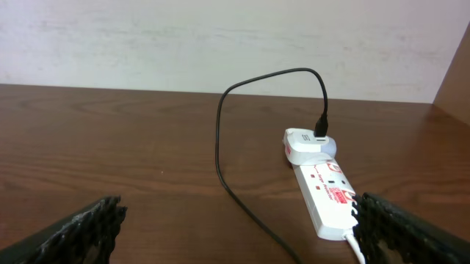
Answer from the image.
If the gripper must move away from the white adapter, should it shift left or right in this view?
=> Left
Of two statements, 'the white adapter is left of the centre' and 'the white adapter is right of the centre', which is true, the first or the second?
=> The second
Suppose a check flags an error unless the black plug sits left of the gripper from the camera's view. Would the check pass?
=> No
